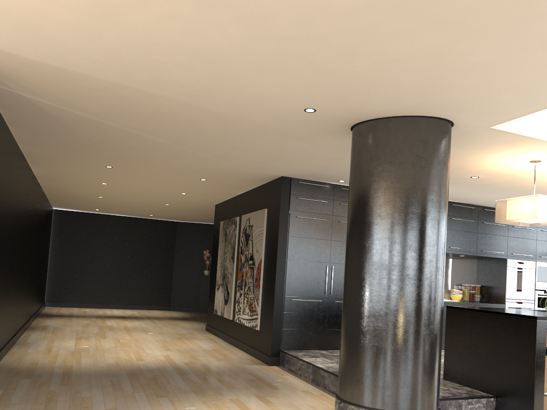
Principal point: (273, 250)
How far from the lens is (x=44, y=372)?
5431 mm

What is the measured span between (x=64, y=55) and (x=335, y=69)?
189cm

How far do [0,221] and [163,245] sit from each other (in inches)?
357

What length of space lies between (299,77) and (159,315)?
33.5 feet

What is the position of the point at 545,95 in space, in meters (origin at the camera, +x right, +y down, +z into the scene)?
(1.99, -1.14, 3.45)

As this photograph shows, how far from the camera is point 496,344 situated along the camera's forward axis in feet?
15.6

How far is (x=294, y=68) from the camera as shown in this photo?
3268 millimetres

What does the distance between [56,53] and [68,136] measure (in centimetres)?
232

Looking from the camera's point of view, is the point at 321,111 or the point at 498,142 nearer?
the point at 321,111

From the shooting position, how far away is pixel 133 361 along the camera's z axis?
6.42m

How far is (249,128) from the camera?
4699 mm

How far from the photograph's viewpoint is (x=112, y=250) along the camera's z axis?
13.7 m

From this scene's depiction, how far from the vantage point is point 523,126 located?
172 inches

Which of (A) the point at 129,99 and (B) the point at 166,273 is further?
(B) the point at 166,273

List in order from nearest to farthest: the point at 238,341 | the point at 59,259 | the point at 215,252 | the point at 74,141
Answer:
the point at 74,141 → the point at 238,341 → the point at 215,252 → the point at 59,259

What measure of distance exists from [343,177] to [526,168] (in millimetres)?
2292

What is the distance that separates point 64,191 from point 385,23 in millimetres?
8758

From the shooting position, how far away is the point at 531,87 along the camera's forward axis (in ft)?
11.0

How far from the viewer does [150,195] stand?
374 inches

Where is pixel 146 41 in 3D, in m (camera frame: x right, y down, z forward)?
(-0.81, -1.34, 3.02)

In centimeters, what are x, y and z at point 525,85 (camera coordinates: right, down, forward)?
(176, -116, 330)

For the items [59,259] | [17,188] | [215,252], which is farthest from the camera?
[59,259]

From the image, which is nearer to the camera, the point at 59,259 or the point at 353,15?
the point at 353,15
